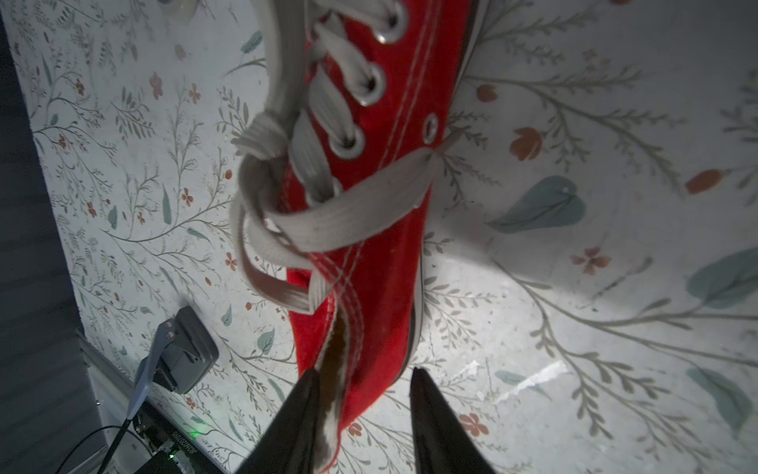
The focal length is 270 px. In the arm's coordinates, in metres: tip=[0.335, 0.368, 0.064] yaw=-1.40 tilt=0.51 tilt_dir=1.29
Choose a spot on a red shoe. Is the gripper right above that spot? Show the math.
Red shoe: pixel (338, 168)
Spot straight below the gripper: (369, 384)
Gap right in the image ≈ -0.004 m
Gap up in the image ≈ 0.071 m
Image right, in the arm's axes = (cos(yaw), sin(yaw)) = (cos(-1.40), sin(-1.40)) = (0.170, -0.985)
Image up, in the arm's axes = (-sin(yaw), cos(yaw)) = (0.985, 0.170)
Move = gap right · image right + gap up · image up = -0.004 · (0.170, -0.985) + 0.071 · (0.985, 0.170) = (0.069, 0.016) m
Goal = tip + move = (0.335, 0.368) + (0.069, 0.016) = (0.404, 0.384) m
Distance to move = √(0.069² + 0.016²) = 0.071 m
Lined up (within 0.02 m)? 0.071 ≥ 0.02, so no
